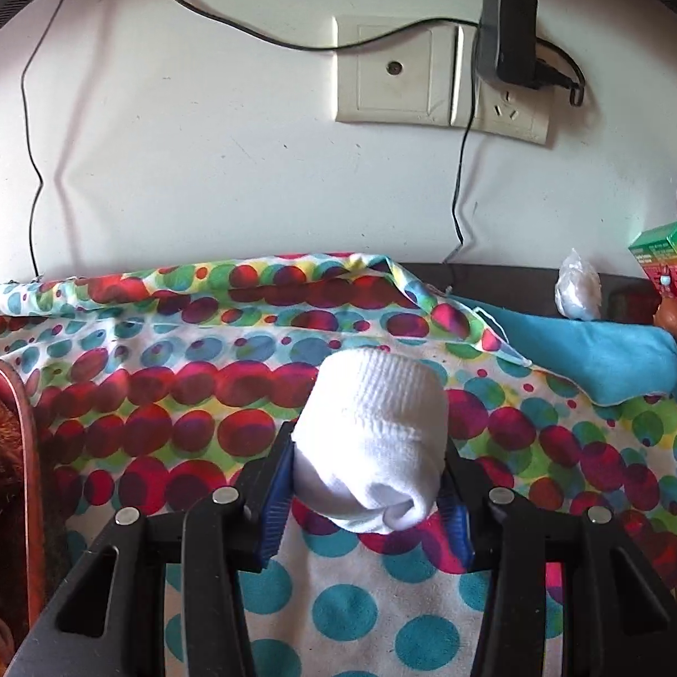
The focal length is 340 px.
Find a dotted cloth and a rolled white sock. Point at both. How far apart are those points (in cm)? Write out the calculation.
Dotted cloth: pixel (213, 400), depth ≈ 17.5 cm
Rolled white sock: pixel (374, 433), depth ≈ 7.6 cm
Difference in the image plane ≈ 8.6 cm
Depth difference = 17.5 - 7.6 = 9.9 cm
Total distance = √(difference in the image plane² + depth difference²) = √(8.6² + 9.9²) = 13.1 cm
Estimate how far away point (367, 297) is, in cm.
24.2
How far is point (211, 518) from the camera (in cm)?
6.5
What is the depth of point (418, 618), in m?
0.097
